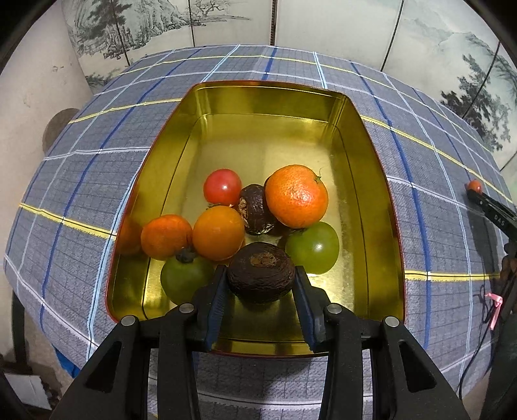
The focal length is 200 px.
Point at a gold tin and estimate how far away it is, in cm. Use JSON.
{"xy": [374, 168], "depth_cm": 13.6}
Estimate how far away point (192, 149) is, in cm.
19.2
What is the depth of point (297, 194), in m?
0.107
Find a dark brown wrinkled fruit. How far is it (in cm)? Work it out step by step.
Position in the image: (261, 272)
Edges: (226, 273), (295, 273)
Size in pixels = 295 - 226 = 69 px
Actual size: about 3.7 cm
Depth = focal length * actual size / size in pixels = 200 * 3.7 / 69 = 10.7 cm
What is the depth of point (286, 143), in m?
0.198
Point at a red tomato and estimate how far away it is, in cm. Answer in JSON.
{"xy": [222, 186], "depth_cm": 14.2}
